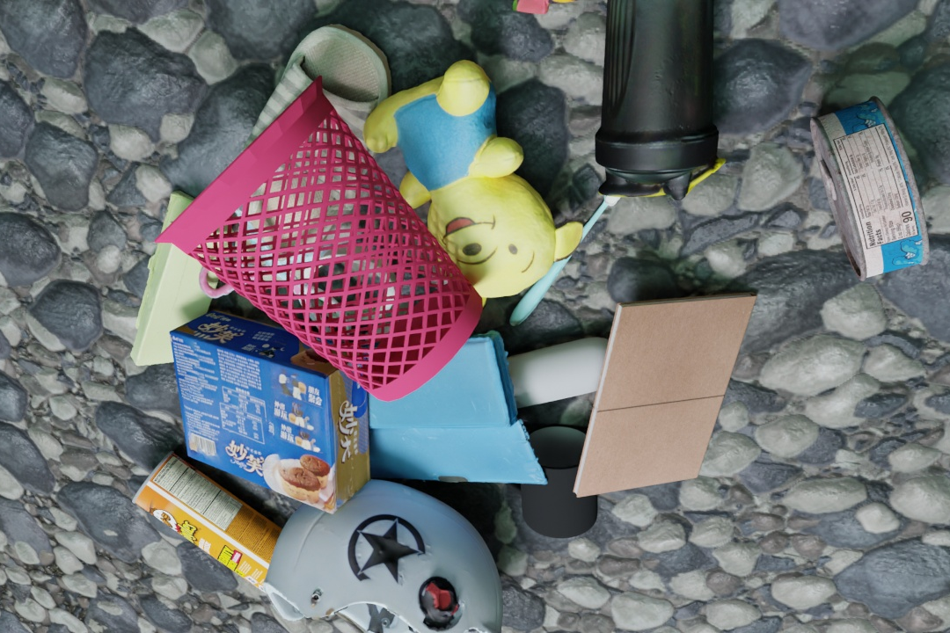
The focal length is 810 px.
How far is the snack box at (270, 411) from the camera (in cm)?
82.9
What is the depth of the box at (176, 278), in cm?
86.0
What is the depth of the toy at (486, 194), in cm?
70.7
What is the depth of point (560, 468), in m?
0.80
